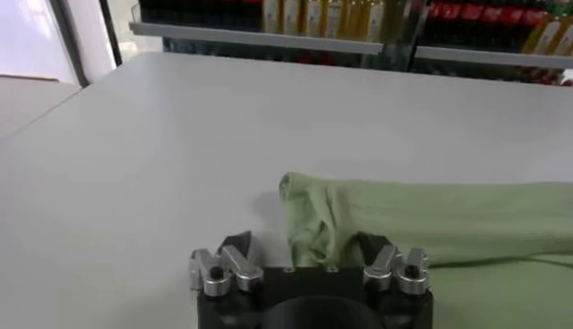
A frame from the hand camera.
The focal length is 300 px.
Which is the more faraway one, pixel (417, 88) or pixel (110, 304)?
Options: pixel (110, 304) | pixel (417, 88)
pixel (417, 88)
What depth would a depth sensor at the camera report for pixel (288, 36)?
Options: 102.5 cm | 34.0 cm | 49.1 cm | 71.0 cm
102.5 cm
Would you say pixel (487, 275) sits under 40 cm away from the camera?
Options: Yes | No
Yes
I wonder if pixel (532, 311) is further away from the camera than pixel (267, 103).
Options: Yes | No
No
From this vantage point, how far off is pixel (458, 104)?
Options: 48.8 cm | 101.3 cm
48.8 cm
